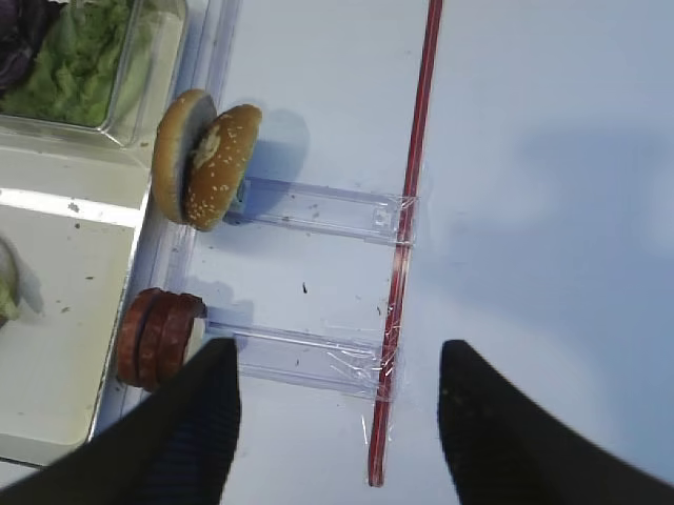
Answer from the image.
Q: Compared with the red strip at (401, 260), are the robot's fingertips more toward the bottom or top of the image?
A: Bottom
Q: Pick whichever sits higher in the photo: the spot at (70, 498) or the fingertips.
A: The fingertips
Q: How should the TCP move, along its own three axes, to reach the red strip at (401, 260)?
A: Right: 4.9 cm, then down: 8.5 cm, then forward: 25.5 cm
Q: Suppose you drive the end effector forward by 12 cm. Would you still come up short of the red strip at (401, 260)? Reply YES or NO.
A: YES
